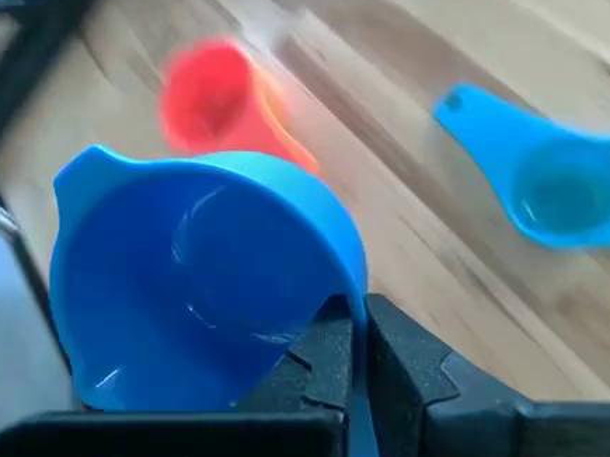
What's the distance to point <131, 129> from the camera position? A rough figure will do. roughly 44 cm
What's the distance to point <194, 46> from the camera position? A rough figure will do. roughly 41 cm
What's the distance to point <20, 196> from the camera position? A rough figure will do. roughly 50 cm
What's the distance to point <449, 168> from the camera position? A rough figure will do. roughly 29 cm
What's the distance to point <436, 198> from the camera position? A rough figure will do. roughly 29 cm
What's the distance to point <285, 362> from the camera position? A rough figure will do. roughly 7 cm
